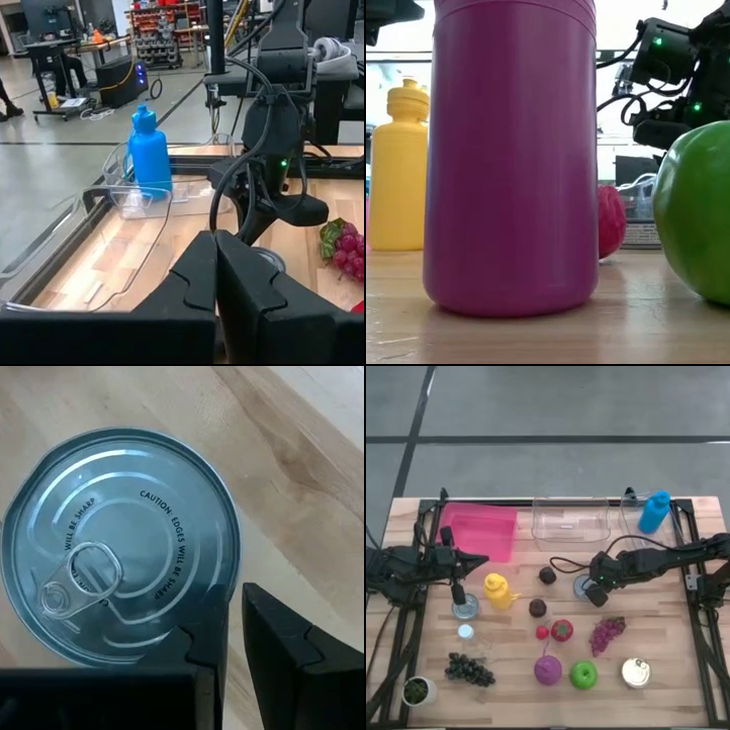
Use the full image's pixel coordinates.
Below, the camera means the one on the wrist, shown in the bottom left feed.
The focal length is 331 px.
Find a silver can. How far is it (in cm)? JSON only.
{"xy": [119, 548], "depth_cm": 12.8}
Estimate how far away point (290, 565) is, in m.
0.15
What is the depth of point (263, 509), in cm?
14.8
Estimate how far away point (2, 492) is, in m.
0.15
